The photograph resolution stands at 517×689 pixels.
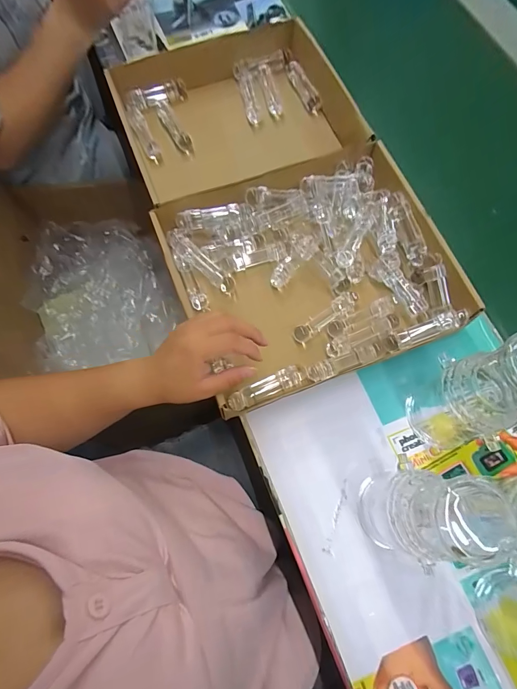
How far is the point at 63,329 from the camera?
0.70 m

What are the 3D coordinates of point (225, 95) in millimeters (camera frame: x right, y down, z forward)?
(-51, -388, 622)

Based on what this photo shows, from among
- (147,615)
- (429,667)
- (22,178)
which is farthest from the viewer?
(22,178)

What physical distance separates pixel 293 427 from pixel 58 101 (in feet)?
2.24

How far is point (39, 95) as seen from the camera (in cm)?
63.4

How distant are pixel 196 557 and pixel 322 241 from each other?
1.381 ft

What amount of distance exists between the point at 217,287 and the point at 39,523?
32.9cm

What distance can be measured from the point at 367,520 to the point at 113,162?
0.81 metres

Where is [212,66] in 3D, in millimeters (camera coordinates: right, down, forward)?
(-69, -422, 612)

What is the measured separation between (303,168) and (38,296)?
0.57 m

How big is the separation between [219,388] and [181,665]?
22.4 cm

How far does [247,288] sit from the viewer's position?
18.70 inches

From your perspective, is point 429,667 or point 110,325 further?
point 110,325

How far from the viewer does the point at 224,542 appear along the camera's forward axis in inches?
15.73

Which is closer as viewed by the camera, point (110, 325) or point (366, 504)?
point (366, 504)

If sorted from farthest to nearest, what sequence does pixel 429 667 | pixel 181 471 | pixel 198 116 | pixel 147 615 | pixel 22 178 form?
pixel 22 178 > pixel 198 116 > pixel 181 471 > pixel 429 667 > pixel 147 615

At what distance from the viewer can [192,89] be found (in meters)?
0.63

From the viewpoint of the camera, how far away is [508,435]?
1.278ft

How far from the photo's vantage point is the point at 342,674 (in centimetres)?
30.6

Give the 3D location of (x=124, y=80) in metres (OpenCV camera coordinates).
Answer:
(-0.200, -0.388, 0.594)

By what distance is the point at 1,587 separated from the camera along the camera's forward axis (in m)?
0.19

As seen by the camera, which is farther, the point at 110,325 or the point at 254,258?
the point at 110,325

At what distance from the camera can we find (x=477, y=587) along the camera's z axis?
328 millimetres
